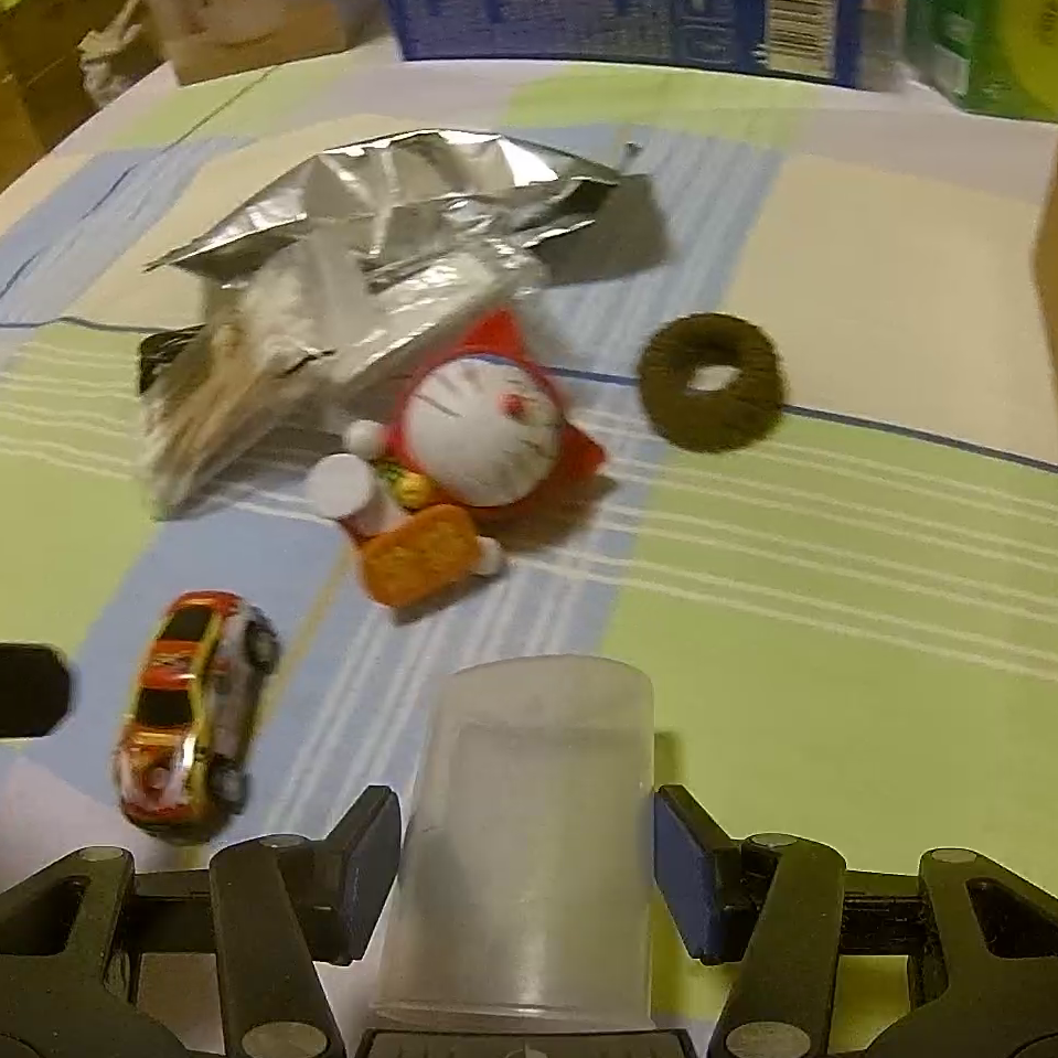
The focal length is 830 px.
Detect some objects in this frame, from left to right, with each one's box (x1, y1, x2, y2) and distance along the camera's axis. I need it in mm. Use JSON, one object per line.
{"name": "toy car", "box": [113, 590, 280, 834], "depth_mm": 179}
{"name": "clear plastic wrapper", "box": [142, 231, 541, 516], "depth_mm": 220}
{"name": "silver foil bag", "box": [150, 129, 622, 286], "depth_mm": 278}
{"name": "red and white cat toy", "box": [307, 310, 605, 607], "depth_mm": 194}
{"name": "white container", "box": [375, 656, 653, 1032], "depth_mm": 119}

